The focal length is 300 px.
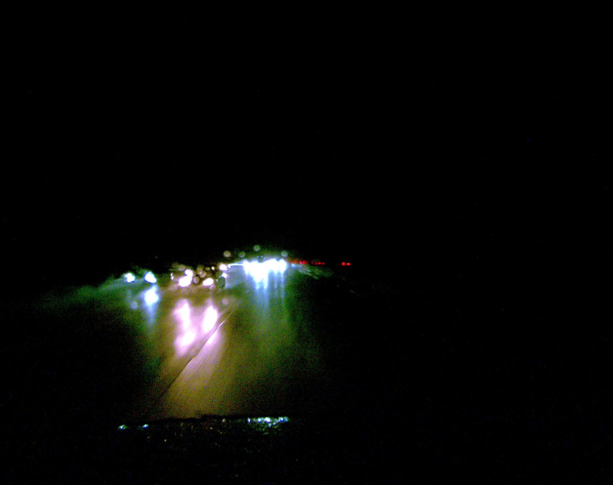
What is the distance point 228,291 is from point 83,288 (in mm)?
12595

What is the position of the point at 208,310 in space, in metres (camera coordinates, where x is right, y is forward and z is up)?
(-3.41, 9.82, -2.32)

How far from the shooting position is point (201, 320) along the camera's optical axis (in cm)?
827

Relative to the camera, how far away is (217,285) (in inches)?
569

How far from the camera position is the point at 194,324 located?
7755 millimetres

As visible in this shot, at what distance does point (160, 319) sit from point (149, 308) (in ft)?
8.93

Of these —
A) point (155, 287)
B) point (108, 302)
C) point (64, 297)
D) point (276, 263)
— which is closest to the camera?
point (108, 302)

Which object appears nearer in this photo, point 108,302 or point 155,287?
point 108,302

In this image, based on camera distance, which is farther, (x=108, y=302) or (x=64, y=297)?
(x=64, y=297)

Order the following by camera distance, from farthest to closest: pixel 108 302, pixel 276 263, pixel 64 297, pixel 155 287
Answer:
pixel 276 263 → pixel 155 287 → pixel 64 297 → pixel 108 302

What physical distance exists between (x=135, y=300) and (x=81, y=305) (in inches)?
81.4

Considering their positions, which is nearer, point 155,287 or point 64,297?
point 64,297

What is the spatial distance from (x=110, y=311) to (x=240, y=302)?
4.79 metres

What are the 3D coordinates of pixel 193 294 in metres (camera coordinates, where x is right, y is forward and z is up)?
(-5.42, 13.61, -2.42)

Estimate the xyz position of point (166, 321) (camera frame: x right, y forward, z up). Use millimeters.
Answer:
(-4077, 8128, -2273)

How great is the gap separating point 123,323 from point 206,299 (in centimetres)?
542

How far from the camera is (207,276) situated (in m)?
13.9

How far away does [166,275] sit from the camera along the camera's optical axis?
2182 cm

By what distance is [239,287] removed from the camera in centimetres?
1801

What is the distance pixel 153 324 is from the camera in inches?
307

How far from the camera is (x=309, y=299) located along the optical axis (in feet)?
39.6

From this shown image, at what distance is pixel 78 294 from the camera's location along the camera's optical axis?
16.2 meters

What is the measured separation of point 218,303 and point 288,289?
5453mm
